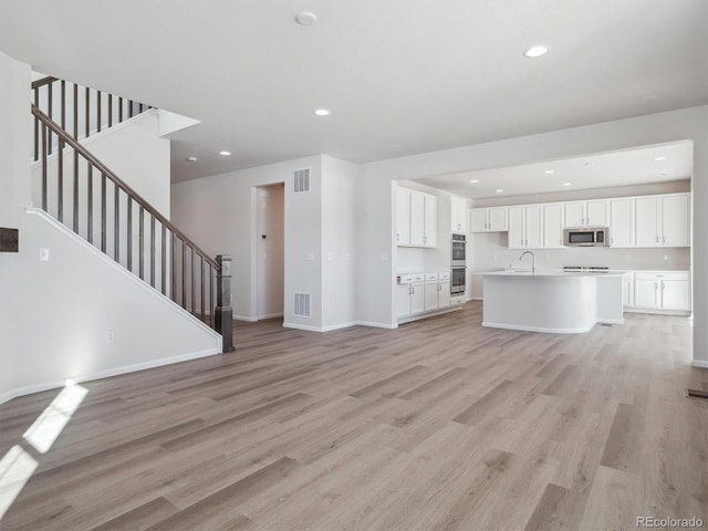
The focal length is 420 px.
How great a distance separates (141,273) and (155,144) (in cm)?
210

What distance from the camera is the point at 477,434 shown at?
2.61 meters

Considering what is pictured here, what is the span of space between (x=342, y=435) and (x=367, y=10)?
268 cm

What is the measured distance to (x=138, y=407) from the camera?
3078 millimetres

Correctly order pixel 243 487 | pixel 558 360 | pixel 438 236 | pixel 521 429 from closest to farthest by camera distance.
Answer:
pixel 243 487
pixel 521 429
pixel 558 360
pixel 438 236

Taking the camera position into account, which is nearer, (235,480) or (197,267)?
(235,480)

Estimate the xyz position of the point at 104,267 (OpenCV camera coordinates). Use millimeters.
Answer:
(-2296, 15, 3822)

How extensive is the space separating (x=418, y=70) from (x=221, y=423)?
3.09 meters

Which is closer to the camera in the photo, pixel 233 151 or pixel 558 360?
pixel 558 360

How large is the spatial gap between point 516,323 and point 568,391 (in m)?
3.13

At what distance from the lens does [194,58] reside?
3250mm

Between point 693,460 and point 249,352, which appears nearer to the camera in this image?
point 693,460

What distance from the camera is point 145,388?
3523mm

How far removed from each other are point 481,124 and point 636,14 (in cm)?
214

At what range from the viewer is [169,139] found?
5527 millimetres

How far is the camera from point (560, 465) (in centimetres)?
221

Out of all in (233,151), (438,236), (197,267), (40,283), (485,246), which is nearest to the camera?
(40,283)

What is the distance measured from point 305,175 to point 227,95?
8.15 ft

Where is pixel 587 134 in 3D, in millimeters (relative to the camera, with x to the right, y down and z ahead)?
(2720, -1524, 4828)

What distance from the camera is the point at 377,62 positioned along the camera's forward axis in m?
3.30

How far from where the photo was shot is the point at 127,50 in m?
3.14

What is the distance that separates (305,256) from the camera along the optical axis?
21.1ft

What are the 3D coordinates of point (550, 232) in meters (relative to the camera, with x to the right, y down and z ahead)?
(4.42, -0.73, 9.35)
